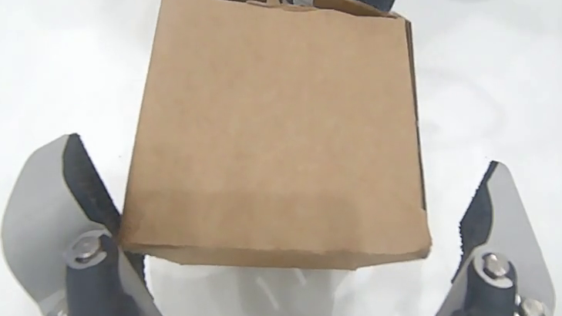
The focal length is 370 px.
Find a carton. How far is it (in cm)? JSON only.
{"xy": [274, 136], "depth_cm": 9.9}
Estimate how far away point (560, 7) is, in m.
0.254
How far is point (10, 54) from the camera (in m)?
0.188
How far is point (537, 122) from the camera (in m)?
0.216
